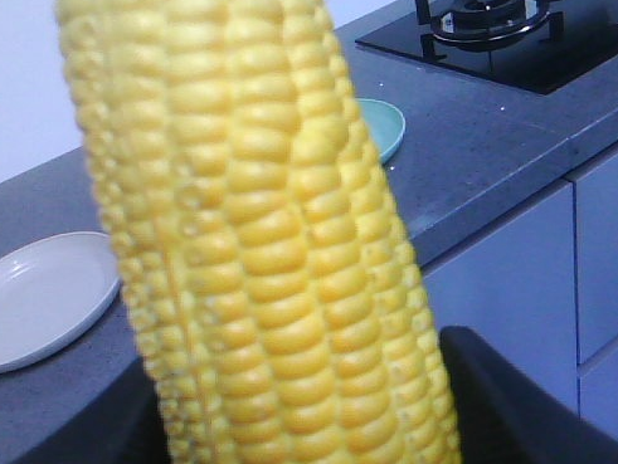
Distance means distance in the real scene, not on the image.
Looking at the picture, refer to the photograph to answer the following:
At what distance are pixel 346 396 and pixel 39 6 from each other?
100.5 centimetres

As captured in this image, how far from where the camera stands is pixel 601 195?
772mm

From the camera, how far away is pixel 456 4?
3.290 ft

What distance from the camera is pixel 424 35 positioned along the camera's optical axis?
1.033 meters

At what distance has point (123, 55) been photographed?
81 millimetres

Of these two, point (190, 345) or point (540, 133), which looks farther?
point (540, 133)

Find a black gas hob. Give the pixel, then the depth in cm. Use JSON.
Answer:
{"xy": [528, 15], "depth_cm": 94.9}

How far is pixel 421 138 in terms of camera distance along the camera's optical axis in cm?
77.3

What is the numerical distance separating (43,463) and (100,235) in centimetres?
66.9

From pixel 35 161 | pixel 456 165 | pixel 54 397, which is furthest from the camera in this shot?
pixel 35 161

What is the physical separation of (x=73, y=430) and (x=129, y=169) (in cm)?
3.6

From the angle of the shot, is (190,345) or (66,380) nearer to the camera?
(190,345)

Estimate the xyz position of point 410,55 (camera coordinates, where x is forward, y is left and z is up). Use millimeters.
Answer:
(984, -163, 282)

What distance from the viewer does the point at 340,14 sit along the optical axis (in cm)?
119.5

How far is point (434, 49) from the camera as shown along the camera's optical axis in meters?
0.978

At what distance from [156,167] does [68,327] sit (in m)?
0.592

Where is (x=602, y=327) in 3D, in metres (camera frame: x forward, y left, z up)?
(0.902, -0.423, -0.138)

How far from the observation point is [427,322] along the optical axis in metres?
0.101
